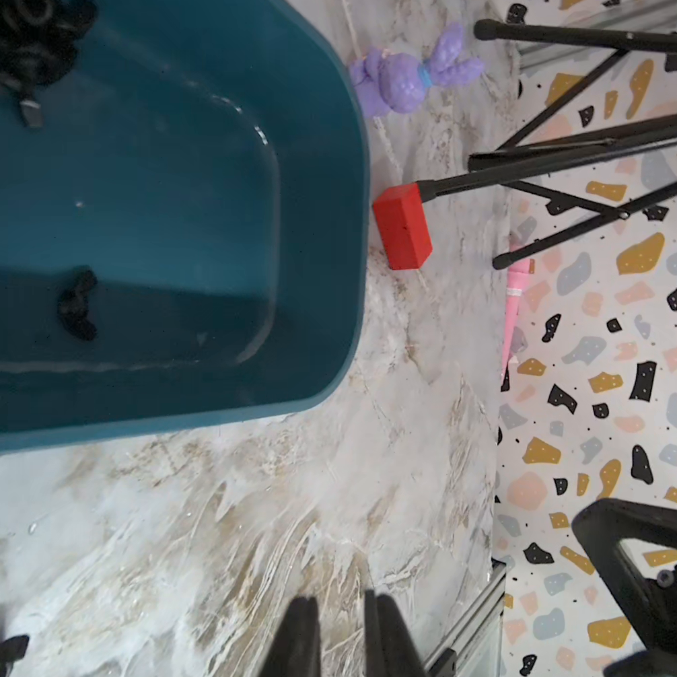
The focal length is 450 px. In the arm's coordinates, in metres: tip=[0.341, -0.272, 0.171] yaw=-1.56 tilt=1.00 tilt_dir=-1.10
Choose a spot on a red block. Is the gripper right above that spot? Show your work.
Red block: pixel (400, 208)
Going straight down, the gripper lands at: (38, 475)
Offset right in the picture: about 0.236 m
Offset up in the picture: about 0.136 m
Picture right, in the arm's axes = (cos(yaw), sin(yaw)) = (cos(-1.56), sin(-1.56)) = (0.011, -1.000)
Picture up, in the arm's axes = (-sin(yaw), cos(yaw)) = (1.000, 0.011)
Move = offset right * picture right + offset up * picture up = 0.236 * (0.011, -1.000) + 0.136 * (1.000, 0.011) = (0.139, -0.235) m
Target = tip + move = (0.341, -0.272) + (0.139, -0.235) = (0.480, -0.507) m
Distance to move = sqrt(0.139^2 + (-0.235)^2) = 0.273 m
Lined up (within 0.02 m)? 0.273 >= 0.02, so no
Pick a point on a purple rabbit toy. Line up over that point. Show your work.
Purple rabbit toy: pixel (395, 80)
Going straight down, the gripper lands at: (38, 475)
Offset right in the picture: about 0.199 m
Offset up in the picture: about 0.206 m
Picture right, in the arm's axes = (cos(yaw), sin(yaw)) = (cos(-1.56), sin(-1.56)) = (0.011, -1.000)
Picture up, in the arm's axes = (-sin(yaw), cos(yaw)) = (1.000, 0.011)
Move = offset right * picture right + offset up * picture up = 0.199 * (0.011, -1.000) + 0.206 * (1.000, 0.011) = (0.208, -0.197) m
Target = tip + move = (0.341, -0.272) + (0.208, -0.197) = (0.549, -0.469) m
Distance to move = sqrt(0.208^2 + (-0.197)^2) = 0.286 m
Lined up to begin with (within 0.02 m)? 0.286 >= 0.02, so no
